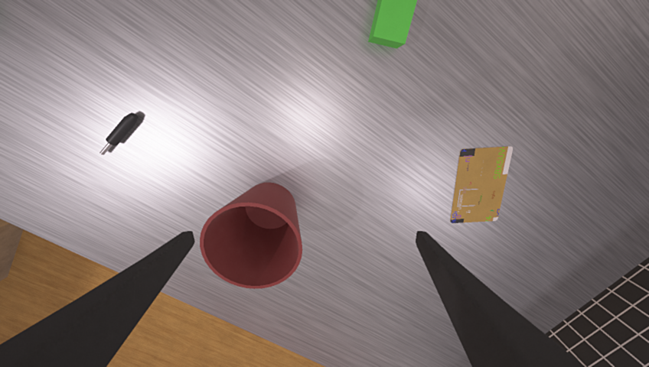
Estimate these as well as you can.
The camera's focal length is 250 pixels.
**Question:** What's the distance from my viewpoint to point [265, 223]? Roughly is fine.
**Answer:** 271 millimetres

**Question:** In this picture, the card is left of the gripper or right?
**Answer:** right

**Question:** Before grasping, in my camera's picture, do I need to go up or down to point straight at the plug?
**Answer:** up

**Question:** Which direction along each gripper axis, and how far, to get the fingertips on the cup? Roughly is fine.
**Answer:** left by 68 millimetres, down by 94 millimetres, forward by 137 millimetres

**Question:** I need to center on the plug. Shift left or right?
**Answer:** left

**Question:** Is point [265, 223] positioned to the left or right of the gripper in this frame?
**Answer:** left

